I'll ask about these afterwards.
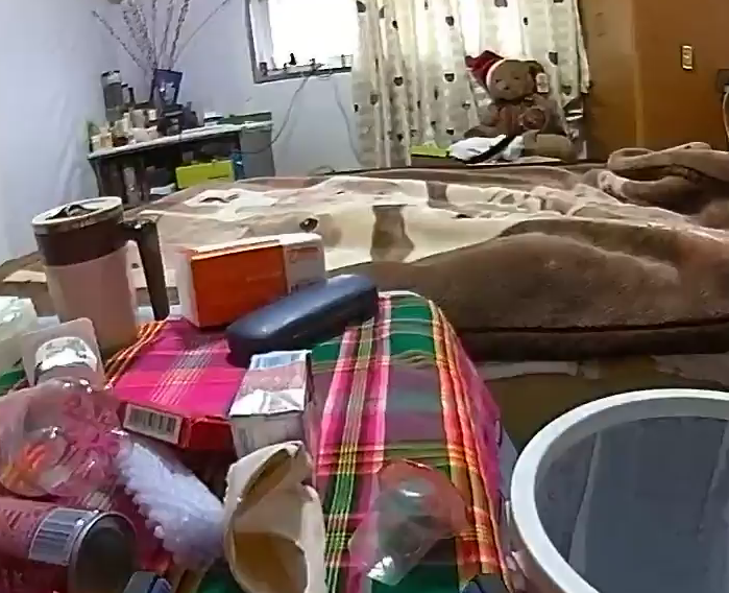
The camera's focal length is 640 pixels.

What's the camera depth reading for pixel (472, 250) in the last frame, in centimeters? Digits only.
84.6
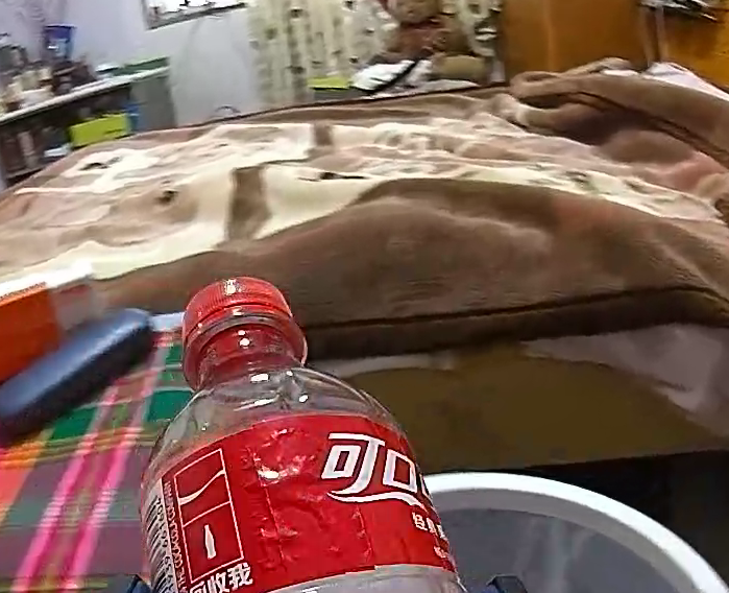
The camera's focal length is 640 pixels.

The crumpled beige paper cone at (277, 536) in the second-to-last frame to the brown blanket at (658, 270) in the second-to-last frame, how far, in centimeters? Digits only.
69.3
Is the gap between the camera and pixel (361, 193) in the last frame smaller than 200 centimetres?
Yes.
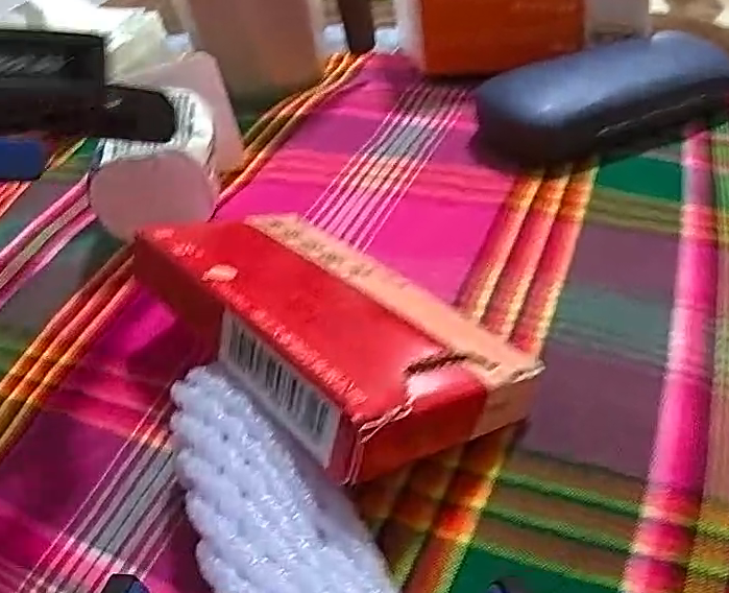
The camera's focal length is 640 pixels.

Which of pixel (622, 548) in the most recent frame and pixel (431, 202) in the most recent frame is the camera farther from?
pixel (431, 202) in the most recent frame
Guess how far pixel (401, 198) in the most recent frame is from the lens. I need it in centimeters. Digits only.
24.9
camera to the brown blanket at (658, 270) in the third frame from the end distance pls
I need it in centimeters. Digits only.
76.7
